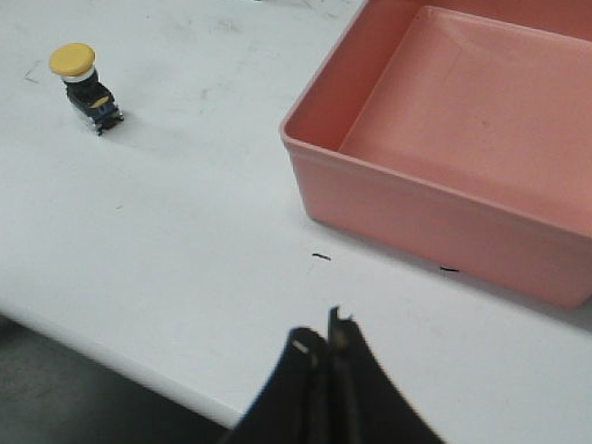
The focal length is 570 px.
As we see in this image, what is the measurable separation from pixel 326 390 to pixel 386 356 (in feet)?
1.034

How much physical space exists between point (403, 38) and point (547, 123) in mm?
169

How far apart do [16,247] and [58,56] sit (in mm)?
163

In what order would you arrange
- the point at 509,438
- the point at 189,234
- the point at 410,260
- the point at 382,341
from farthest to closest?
the point at 189,234 > the point at 410,260 > the point at 382,341 > the point at 509,438

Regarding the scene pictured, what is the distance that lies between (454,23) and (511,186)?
8.38 inches

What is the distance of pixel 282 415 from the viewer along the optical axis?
0.080m

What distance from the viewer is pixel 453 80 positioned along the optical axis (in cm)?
53.9

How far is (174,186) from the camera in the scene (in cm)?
49.8

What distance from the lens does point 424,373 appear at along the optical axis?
387 millimetres

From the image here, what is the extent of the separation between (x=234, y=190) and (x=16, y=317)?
0.192m

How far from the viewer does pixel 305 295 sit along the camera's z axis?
42.8 cm

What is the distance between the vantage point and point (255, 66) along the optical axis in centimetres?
57.8

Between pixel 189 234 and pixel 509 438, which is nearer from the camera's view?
pixel 509 438

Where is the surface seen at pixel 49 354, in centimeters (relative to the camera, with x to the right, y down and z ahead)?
(-52.2, 27.9, 124.2)

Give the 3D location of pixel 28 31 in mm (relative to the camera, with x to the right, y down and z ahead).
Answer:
(-291, -207, 634)

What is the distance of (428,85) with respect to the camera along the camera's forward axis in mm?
537

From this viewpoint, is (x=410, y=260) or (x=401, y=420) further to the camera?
(x=410, y=260)

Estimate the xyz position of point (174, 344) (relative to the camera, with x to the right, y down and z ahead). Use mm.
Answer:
(-87, 88, 413)

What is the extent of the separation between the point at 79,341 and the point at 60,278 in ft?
0.189

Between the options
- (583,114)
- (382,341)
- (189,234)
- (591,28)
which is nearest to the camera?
(382,341)

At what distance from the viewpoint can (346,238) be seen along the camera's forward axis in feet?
1.485

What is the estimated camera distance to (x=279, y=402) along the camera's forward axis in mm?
83

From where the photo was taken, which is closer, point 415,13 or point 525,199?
point 525,199
